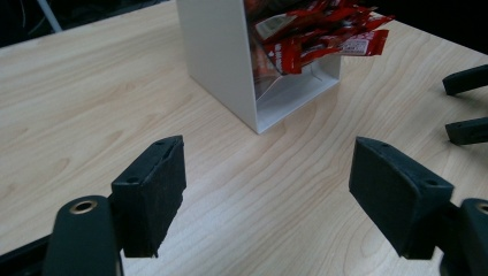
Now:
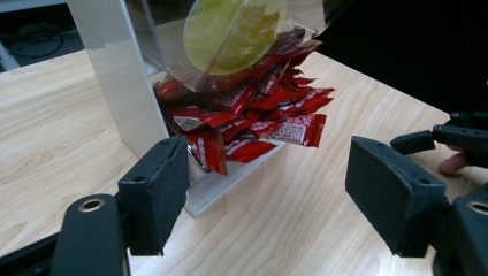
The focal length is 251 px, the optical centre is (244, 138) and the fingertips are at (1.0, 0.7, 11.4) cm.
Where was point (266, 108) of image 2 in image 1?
[334, 21]
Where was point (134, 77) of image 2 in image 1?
out of view
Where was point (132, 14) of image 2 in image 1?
out of view
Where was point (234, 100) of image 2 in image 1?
[310, 7]
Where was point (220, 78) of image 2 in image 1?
out of view
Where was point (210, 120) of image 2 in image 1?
[295, 14]
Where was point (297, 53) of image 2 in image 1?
out of view
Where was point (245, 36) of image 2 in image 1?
out of view
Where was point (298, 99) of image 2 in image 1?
[360, 21]
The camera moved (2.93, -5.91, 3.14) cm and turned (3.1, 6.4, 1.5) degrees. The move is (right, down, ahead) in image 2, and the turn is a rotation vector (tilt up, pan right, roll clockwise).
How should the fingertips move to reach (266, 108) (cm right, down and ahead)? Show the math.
In image 1: (334, 21)
Lens distortion: small
Corrected for the turn = (334, 21) rotated by (-3.1, -6.4, -1.5) degrees = (299, 39)
Shift in y = 39 - 108 = -69 px
Pixels from centre = 39 - 138 = -99 px
Depth = (focal length × move down - pixels from centre × move ahead) / shift = (251 × (-5.91) - (-99) × 3.14) / (-69) = (-1483.41 - (-310.86)) / (-69) = -1172.55 / (-69) = 17.0 cm
Right of the camera = (x - centre x) × depth / focal length = (266 - 244) × 17.0 / 251 = 1.5 cm
Down from the camera = (y - centre y) × depth / focal length = (108 - 138) × 17.0 / 251 = -2.0 cm
Offset = (right, down, depth) - fingertips = (1.5, -2.0, 17.0) - (1.0, 0.7, 11.4) = (0.5, -2.7, 5.6) cm
Between the fingers? no
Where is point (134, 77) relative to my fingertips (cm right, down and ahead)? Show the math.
In image 1: out of view, so can't triangulate
Depth by eye ≈ 15.0 cm
Right of the camera = (x - centre x) × depth / focal length = (134 - 244) × 15.0 / 251 = -6.6 cm
Down from the camera = (y - centre y) × depth / focal length = (77 - 138) × 15.0 / 251 = -3.6 cm
Offset = (right, down, depth) - fingertips = (-6.6, -3.6, 15.0) - (1.0, 0.7, 11.4) = (-7.6, -4.3, 3.6) cm
Between the fingers? no
